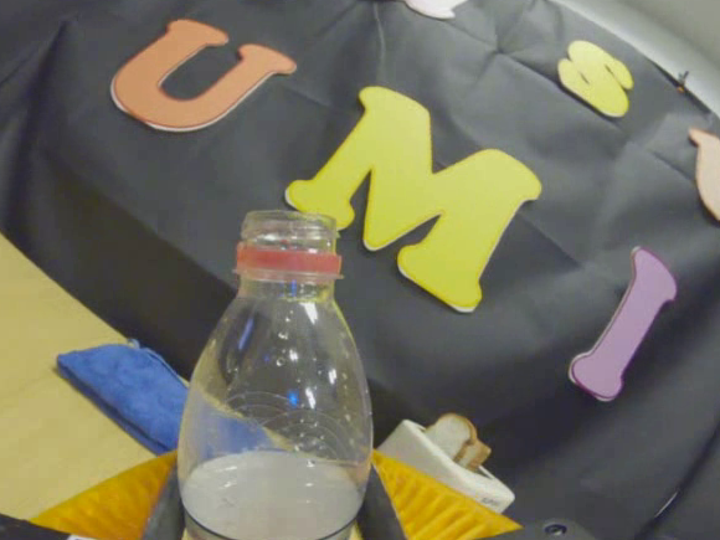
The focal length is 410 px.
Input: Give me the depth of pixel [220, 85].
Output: 26.1 inches
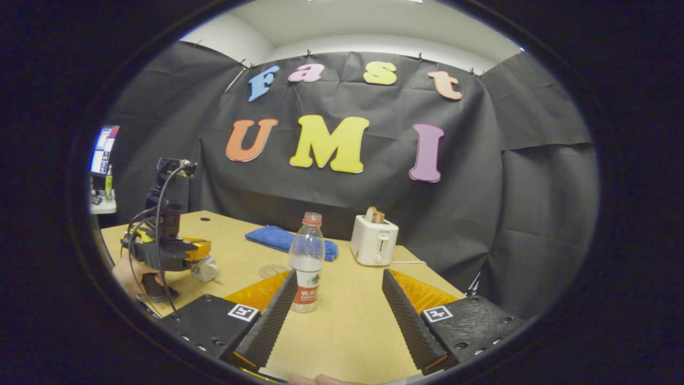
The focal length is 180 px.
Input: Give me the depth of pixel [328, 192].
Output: 30.6 inches
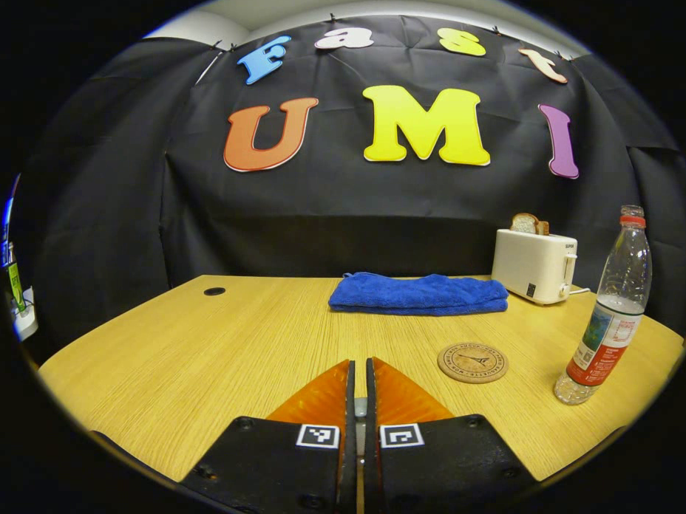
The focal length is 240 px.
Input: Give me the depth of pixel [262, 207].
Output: 23.8 inches
